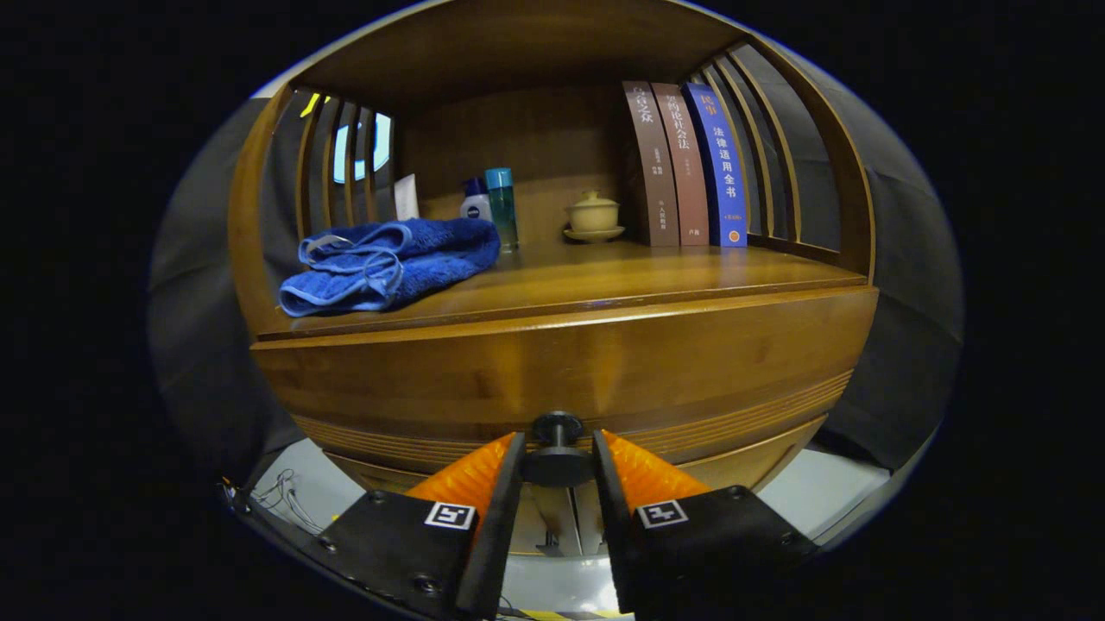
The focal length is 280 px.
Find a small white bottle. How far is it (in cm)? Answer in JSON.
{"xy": [475, 203], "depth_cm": 37.8}
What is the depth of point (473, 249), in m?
0.257
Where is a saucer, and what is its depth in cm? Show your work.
Pixel: (594, 236)
Opposite edges: (567, 236), (622, 233)
Span in pixels = √((622 − 567)² + (236 − 233)²) = 55 px
Real span ≈ 7.6 cm
Distance from the camera = focal length × real span ÷ span in pixels = 280 × 7.6 ÷ 55 = 38.7 cm
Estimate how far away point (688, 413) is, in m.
0.138
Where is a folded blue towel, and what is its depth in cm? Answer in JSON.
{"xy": [388, 263], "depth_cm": 16.8}
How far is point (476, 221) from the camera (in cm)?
26.5
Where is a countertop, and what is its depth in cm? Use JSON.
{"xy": [655, 272], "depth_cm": 17.7}
